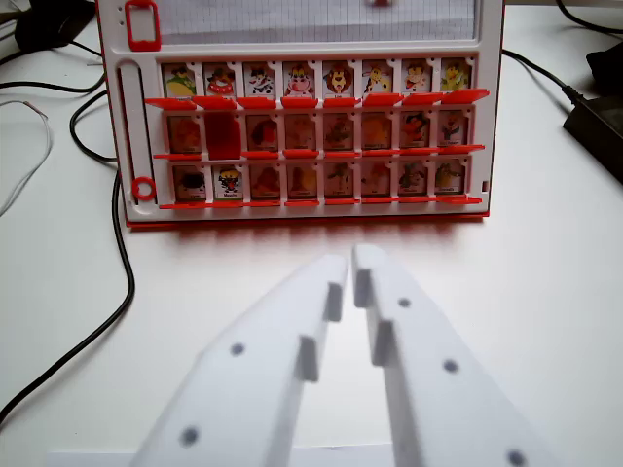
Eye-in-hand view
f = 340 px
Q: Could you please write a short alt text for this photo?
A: A robot gripper points toward a red and white board game with rows of small picture cards on a white surface.
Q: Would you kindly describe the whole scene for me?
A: A pale gripper reaches over a white surface toward a red and white game board holding three rows of small picture cards. Dark cables run along the left side, and a black object with a cord sits at the right edge.
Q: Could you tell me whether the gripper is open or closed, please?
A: Nearly closed, fingertips almost touching.
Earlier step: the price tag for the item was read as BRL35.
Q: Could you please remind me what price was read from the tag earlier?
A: The price read from the tag was BRL35.
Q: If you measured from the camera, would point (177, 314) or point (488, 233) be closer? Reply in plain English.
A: Point (177, 314) is nearer.
